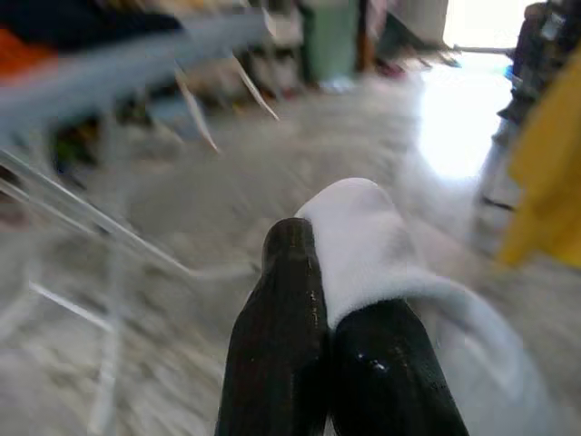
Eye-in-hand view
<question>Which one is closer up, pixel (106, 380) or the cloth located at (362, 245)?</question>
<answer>The cloth located at (362, 245).</answer>
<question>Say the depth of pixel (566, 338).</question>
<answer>About 89.3 centimetres.</answer>
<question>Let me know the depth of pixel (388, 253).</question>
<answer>About 7.1 centimetres.</answer>
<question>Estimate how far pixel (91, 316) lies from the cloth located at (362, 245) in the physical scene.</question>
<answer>About 97.0 centimetres.</answer>
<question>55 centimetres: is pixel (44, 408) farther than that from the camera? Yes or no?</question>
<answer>Yes.</answer>
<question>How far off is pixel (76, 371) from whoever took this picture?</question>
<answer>About 92.4 centimetres.</answer>
